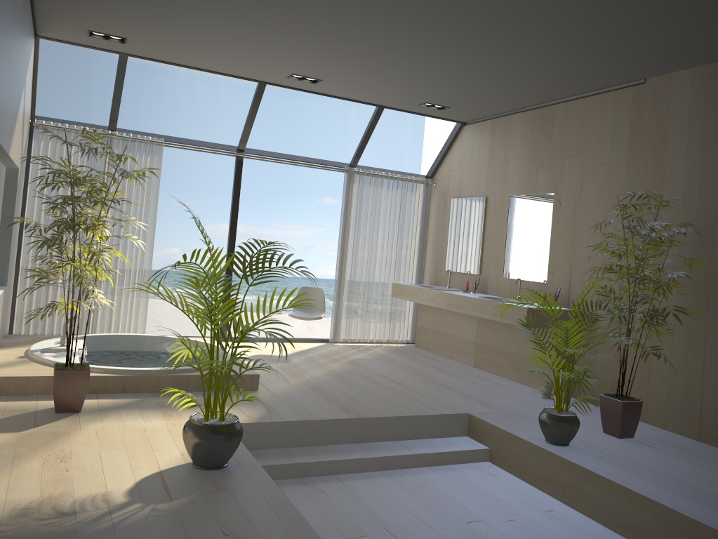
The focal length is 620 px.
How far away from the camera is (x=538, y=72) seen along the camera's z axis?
512cm

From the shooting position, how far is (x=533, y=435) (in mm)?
4276

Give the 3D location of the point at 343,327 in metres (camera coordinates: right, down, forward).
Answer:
(-0.18, 0.68, 7.42)

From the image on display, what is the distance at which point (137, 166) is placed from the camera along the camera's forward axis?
630cm

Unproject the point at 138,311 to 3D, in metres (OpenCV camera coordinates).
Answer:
(-2.24, 0.42, 6.36)

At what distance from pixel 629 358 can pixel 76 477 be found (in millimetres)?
4102

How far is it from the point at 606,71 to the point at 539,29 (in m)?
1.11

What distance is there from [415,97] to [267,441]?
3856 millimetres

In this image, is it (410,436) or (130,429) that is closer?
(130,429)

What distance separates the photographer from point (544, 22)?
13.2 ft

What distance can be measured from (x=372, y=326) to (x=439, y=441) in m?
3.13

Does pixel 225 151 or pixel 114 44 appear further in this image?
pixel 225 151

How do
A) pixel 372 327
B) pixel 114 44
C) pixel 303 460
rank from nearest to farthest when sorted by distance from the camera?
pixel 303 460
pixel 114 44
pixel 372 327

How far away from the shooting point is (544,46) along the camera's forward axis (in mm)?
4480

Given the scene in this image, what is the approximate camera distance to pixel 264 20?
14.6ft

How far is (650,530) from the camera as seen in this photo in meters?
3.29

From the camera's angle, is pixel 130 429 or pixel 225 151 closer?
pixel 130 429

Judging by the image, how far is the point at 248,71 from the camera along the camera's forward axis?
5.89m

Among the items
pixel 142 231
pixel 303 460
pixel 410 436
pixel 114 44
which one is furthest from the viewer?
pixel 142 231

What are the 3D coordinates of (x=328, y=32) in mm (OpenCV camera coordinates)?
(-233, -1784, 4586)

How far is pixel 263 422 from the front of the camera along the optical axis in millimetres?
4012

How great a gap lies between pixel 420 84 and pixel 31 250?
4035 millimetres

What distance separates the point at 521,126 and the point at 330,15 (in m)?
2.89
